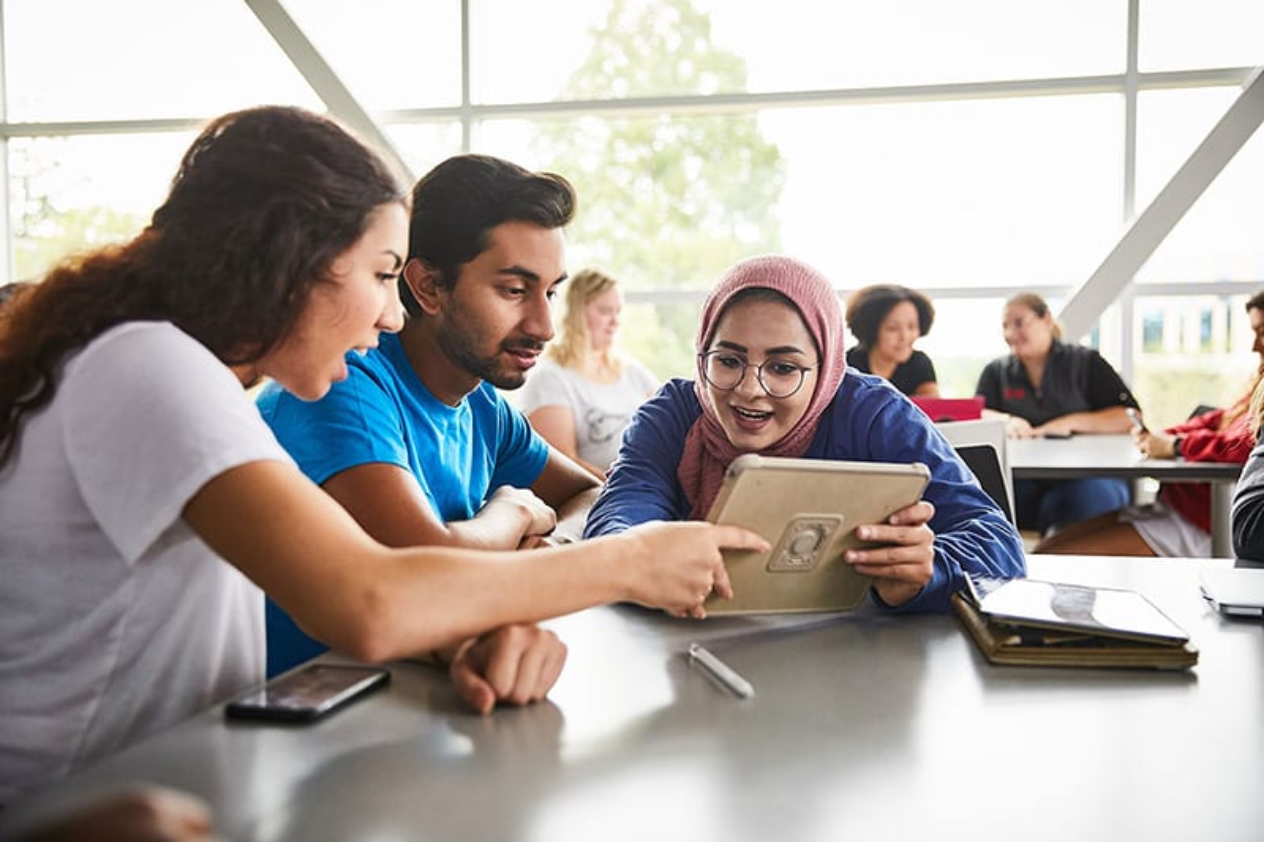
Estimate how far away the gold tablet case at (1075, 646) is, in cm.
131.2
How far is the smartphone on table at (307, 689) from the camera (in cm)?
114.6
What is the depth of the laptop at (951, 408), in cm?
393.2
